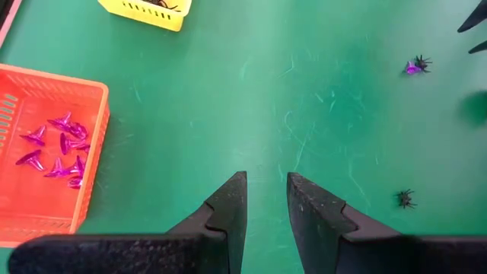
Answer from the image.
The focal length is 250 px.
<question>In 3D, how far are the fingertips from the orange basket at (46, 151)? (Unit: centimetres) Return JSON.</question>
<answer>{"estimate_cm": 27.0}</answer>
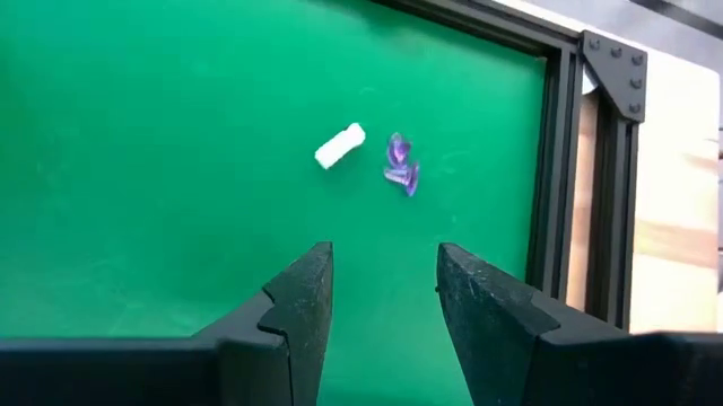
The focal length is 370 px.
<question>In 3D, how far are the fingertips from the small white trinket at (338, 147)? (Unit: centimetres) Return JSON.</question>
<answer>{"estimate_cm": 13.4}</answer>
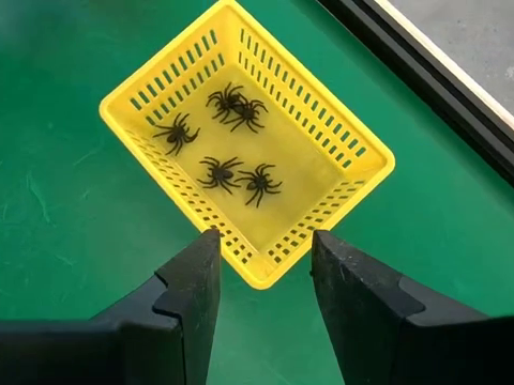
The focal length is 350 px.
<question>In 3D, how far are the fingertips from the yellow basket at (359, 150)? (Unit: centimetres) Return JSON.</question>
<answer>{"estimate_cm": 13.9}</answer>
